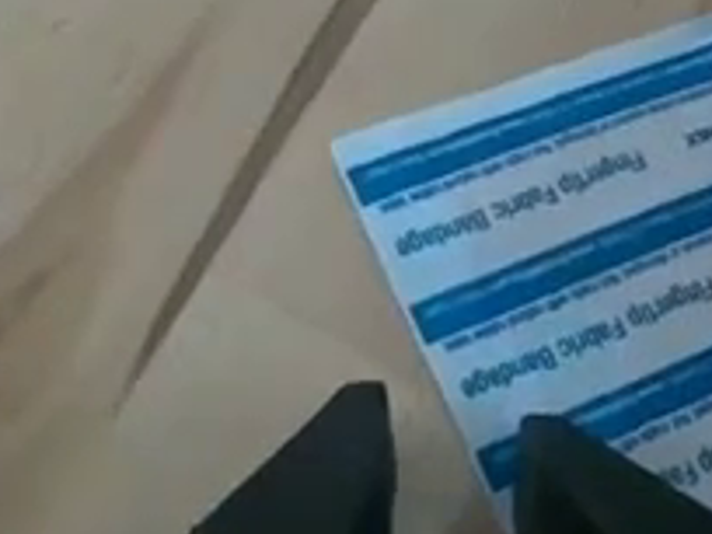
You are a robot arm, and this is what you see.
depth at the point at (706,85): 124 millimeters
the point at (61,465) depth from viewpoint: 103 millimeters
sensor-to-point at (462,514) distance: 106 millimeters
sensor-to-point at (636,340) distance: 113 millimeters
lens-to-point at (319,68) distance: 118 millimeters
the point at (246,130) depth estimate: 115 millimeters
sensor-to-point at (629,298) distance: 115 millimeters
